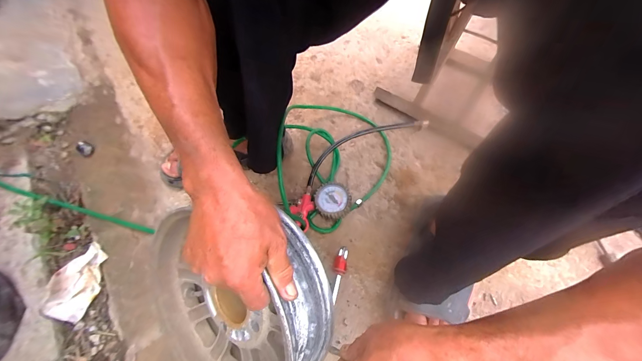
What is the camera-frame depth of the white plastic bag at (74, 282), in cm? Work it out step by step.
Opposite edges: (98, 244), (48, 317)
True size across the line of sight ≈ 17.0 cm
Apparent size = √((98 − 48)² + (317 − 244)²) = 88 px
Focal length ≈ 270 px
Depth = focal length × true size / apparent size = 270 × 17.0 / 88 = 52.2 cm
